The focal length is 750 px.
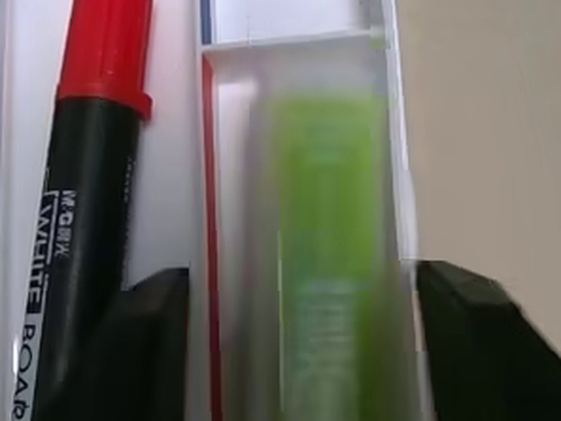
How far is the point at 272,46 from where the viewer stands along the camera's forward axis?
152mm

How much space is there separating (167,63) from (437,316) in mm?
80

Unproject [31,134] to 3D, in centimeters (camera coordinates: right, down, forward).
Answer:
(-5.2, -1.6, 15.4)

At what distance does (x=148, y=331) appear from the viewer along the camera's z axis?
97mm

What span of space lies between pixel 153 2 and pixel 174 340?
8.5 centimetres

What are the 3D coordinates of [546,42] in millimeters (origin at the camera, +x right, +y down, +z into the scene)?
(54, -34, 155)

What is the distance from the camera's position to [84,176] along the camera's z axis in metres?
0.140

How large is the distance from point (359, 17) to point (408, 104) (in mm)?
21

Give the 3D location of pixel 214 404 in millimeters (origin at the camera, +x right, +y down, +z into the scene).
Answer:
(-12, 36, 135)

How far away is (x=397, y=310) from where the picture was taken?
0.132 m

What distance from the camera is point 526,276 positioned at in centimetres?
14.4

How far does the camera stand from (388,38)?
154 millimetres

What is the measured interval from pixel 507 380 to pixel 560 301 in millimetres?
61

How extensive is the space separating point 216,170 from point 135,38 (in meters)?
0.031

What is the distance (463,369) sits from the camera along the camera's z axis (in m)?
0.097

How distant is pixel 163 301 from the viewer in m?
0.105

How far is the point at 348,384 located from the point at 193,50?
0.077 meters

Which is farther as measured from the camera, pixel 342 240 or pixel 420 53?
pixel 420 53

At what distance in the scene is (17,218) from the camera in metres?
0.149
